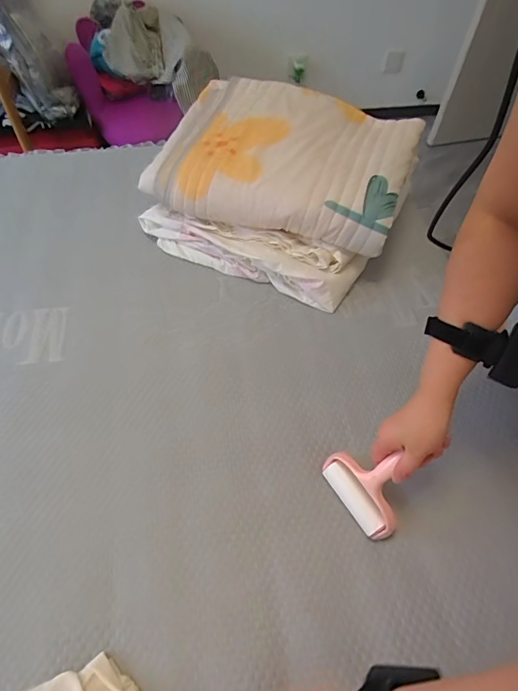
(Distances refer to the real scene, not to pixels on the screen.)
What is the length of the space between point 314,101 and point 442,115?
56.44 inches

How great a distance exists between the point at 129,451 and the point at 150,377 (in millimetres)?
124

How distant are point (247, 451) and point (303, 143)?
57.1cm

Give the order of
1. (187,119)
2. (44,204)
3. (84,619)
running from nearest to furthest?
1. (84,619)
2. (187,119)
3. (44,204)

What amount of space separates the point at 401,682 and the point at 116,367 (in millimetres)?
543

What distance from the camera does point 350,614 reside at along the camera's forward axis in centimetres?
50.9

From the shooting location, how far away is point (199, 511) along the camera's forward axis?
56.9 centimetres

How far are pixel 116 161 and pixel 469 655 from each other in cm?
115.9

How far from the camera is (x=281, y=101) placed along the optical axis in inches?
33.13

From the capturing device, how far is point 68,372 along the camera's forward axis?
0.671 metres

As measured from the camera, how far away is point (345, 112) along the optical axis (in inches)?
32.57

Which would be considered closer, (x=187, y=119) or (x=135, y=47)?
(x=187, y=119)

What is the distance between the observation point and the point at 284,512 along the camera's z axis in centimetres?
57.1

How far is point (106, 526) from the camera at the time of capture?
55.2 cm

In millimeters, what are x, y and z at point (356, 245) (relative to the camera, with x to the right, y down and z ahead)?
(174, -180, 724)

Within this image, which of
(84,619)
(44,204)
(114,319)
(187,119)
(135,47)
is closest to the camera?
(84,619)

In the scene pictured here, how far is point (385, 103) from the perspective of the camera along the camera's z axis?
7.319 ft

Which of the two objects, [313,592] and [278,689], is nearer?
[278,689]

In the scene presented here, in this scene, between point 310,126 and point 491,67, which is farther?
point 491,67

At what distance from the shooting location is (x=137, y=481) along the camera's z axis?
1.924 feet

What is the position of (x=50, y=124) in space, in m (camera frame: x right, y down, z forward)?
(-0.850, -0.907, 1.636)

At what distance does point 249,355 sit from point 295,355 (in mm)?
79

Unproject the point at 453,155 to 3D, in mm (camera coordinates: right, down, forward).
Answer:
(968, -946, 2003)
